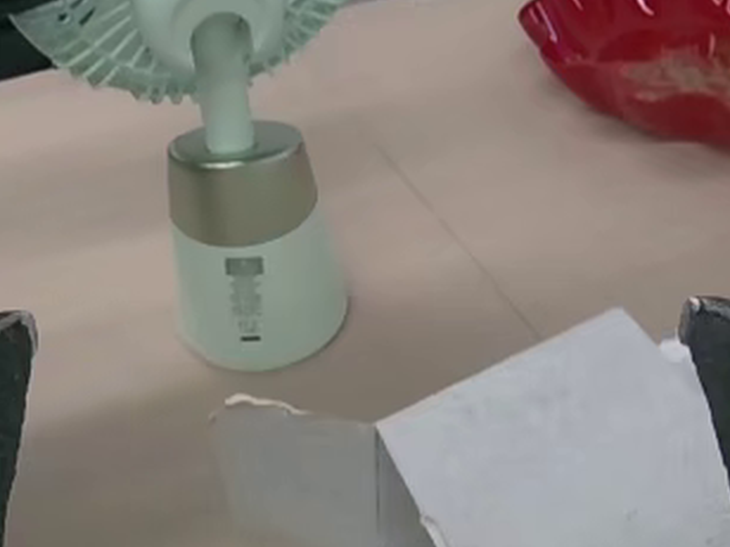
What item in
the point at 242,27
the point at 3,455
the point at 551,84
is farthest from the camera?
the point at 551,84

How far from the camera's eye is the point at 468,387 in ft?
0.891

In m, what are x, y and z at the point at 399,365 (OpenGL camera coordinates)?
(0.014, -0.040, -0.406)

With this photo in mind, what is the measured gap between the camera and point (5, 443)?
0.287 ft

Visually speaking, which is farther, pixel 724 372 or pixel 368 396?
pixel 368 396

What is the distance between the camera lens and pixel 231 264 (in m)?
0.384

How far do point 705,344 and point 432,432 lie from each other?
0.556 feet

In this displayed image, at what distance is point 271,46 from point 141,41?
50 mm

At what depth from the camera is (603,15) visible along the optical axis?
633 mm

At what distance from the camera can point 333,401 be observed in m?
0.391

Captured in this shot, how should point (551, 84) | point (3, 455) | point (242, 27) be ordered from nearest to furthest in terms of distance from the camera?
point (3, 455), point (242, 27), point (551, 84)

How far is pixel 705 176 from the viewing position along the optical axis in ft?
1.694

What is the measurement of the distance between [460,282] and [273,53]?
148 mm

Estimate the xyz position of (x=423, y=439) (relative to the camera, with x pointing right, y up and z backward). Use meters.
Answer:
(0.016, -0.046, -0.262)

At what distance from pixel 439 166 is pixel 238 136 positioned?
18.1 cm

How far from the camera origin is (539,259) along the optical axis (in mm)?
462

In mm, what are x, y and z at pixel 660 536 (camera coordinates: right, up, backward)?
(69, -62, -225)

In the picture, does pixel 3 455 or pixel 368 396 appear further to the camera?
pixel 368 396

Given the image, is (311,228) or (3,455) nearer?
(3,455)

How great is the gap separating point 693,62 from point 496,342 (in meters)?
0.306

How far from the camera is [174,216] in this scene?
0.391m

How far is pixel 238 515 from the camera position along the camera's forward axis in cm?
34.7

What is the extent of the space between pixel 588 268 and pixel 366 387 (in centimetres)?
13.2
